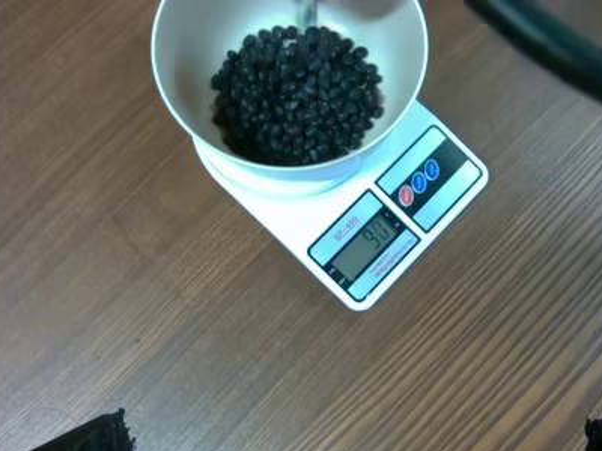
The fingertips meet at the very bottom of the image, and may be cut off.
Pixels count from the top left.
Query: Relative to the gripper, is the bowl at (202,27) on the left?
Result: yes
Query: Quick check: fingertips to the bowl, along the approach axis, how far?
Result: approximately 29.3 centimetres
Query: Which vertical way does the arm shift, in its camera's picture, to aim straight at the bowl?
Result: up
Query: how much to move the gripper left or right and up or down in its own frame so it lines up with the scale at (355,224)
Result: 0.9 centimetres left / 5.6 centimetres down
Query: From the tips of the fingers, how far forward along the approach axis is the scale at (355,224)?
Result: approximately 26.8 centimetres
